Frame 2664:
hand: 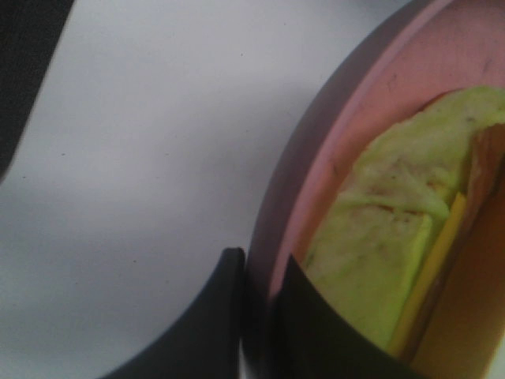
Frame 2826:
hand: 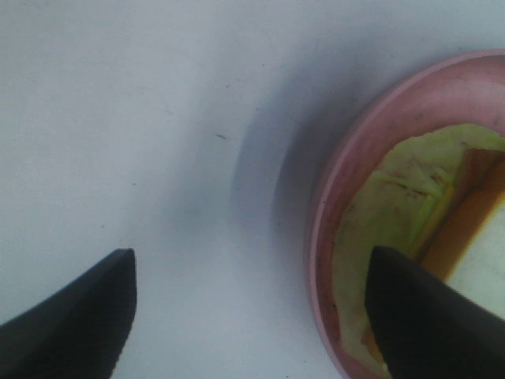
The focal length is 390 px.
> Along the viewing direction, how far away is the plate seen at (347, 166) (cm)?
21.0
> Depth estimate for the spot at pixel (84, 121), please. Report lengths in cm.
19.1
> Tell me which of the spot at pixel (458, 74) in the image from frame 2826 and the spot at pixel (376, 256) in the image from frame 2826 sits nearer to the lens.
spot at pixel (376, 256) in the image from frame 2826
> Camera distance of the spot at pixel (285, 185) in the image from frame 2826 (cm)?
21.8
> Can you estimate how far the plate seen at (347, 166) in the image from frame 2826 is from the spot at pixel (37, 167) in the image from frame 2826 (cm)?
15.5
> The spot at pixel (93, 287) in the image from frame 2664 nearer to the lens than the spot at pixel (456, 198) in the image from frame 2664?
no
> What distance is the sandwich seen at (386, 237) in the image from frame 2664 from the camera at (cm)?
12.3
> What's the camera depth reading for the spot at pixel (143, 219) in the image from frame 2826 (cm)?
20.4
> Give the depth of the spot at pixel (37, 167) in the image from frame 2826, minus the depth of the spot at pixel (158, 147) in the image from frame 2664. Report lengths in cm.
-4.3
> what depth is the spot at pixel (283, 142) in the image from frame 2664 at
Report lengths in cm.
27.4
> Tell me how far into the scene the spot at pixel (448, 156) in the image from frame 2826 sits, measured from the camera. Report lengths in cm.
21.0
